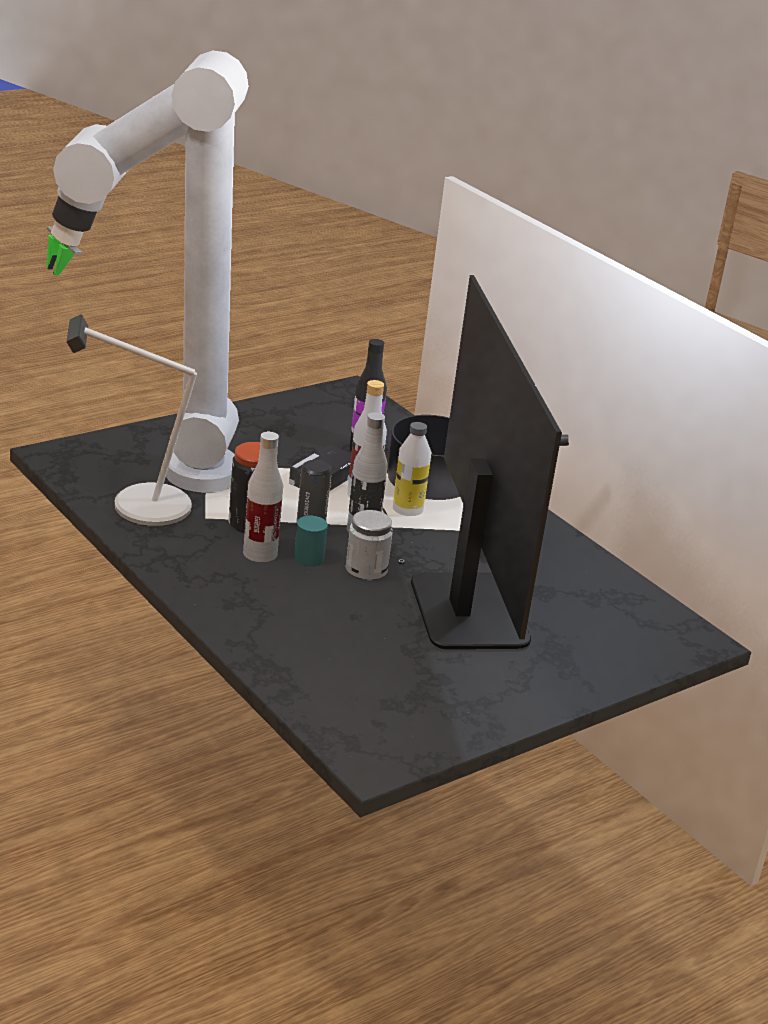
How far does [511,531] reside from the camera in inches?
97.94

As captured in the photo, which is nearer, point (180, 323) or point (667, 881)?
point (667, 881)

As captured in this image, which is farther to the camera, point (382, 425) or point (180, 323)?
point (180, 323)

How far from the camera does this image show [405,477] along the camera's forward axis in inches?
117.10

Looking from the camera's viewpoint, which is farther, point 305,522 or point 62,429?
point 62,429

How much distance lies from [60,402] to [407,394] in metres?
1.017

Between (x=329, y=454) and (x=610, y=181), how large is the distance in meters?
2.746

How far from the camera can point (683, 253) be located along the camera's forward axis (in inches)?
214.14

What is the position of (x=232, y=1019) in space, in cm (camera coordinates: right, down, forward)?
(-25.2, 84.4, 271.2)

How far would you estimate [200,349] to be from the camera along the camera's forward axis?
9.475 ft

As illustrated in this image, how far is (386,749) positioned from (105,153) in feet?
3.643

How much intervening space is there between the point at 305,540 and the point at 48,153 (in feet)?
13.274

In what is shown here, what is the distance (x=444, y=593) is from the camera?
277.6 cm

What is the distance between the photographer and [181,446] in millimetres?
2969

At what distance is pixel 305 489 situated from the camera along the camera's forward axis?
9.384 ft

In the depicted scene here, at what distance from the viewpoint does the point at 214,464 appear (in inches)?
117.27

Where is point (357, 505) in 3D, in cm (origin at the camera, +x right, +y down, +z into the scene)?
(-4.7, -1.2, 289.6)

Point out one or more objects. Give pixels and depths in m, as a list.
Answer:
- cylinder (310, 541): 2.798 m
- bottle (412, 472): 2.965 m
